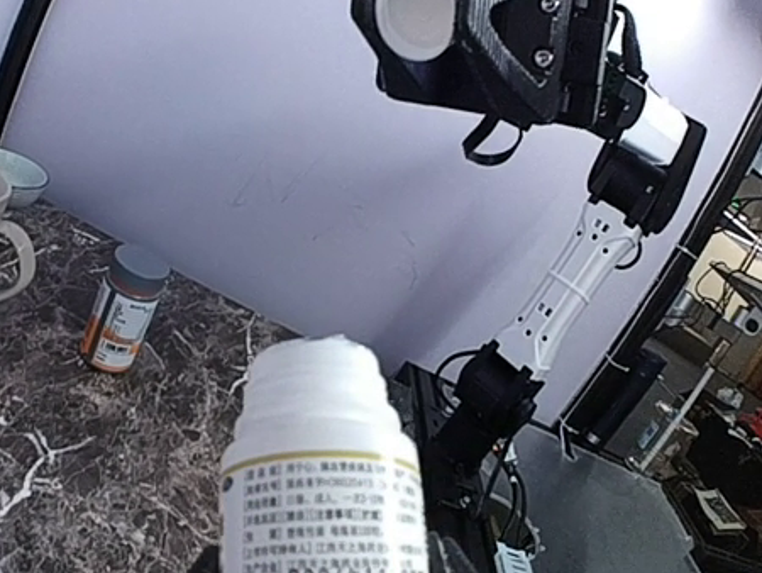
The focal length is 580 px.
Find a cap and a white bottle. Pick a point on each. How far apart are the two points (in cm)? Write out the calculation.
Cap: pixel (138, 270), depth ≈ 46.5 cm
White bottle: pixel (322, 563), depth ≈ 7.0 cm
Gap across the image ≈ 15.3 cm
Depth gap = 46.5 - 7.0 = 39.5 cm
Total distance = sqrt(gap across the image^2 + depth gap^2) = sqrt(15.3^2 + 39.5^2) = 42.4 cm
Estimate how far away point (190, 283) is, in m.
0.742
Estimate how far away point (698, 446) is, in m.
2.869
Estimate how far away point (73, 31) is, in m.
0.745
